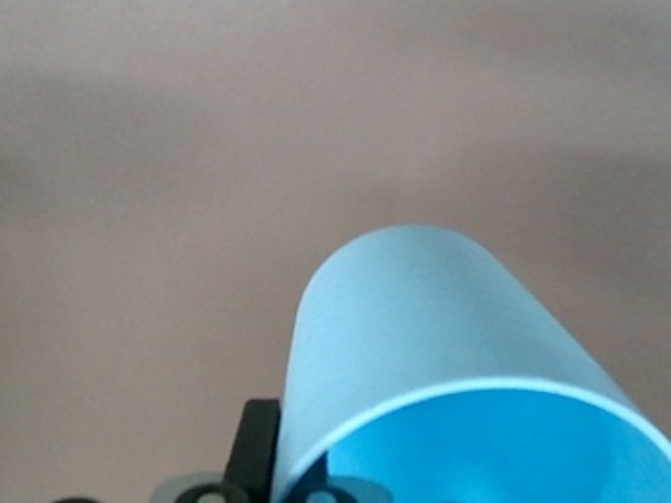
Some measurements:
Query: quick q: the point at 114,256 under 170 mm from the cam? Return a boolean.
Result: false
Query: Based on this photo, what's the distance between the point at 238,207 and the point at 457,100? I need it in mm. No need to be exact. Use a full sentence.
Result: The point at 457,100 lies at a distance from the point at 238,207 of about 124 mm.
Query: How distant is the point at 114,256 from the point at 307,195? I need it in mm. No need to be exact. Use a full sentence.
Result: Taking depth into account, the point at 307,195 and the point at 114,256 are 111 mm apart.
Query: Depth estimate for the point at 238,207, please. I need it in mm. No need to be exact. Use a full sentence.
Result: Relative to the camera, the point at 238,207 sits at a depth of 393 mm.
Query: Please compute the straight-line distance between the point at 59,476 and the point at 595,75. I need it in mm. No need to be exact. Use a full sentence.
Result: Measured point to point, the point at 59,476 and the point at 595,75 are 382 mm apart.
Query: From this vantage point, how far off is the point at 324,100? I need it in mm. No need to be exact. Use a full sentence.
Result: The distance between the camera and the point at 324,100 comes out to 369 mm.
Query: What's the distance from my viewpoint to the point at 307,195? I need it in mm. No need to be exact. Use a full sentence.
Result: From where the picture was taken, the point at 307,195 is about 388 mm away.
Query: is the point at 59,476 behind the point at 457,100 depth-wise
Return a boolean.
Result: true
